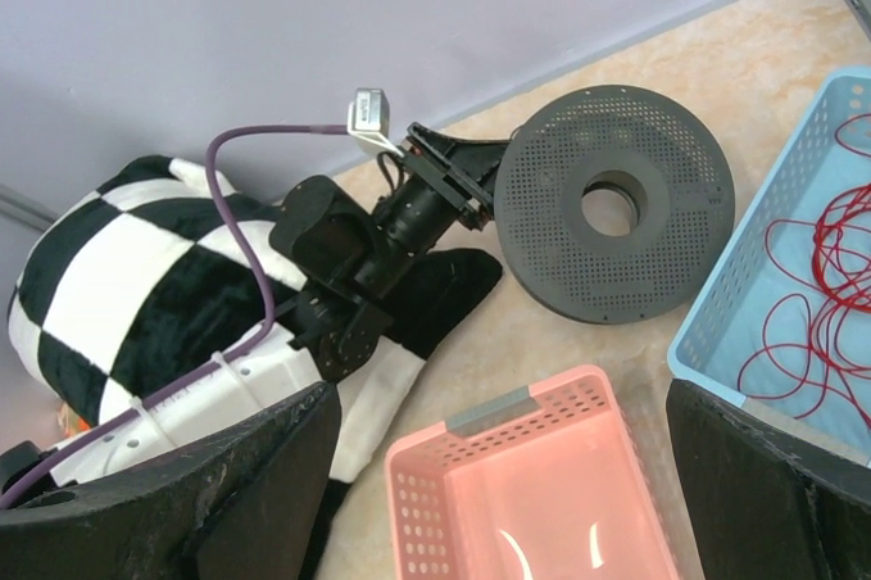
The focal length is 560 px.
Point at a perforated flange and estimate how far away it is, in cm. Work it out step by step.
Location: (613, 137)
Endpoints: (495, 204), (734, 204)
Size in the image = 734 - 495 = 239 px
Physical size ≈ 19.7 cm
Depth = focal length × physical size / size in the image = 560 × 19.7 / 239 = 46.2 cm
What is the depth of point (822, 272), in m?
0.465
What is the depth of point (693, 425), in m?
0.127
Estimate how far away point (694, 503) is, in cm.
12.6
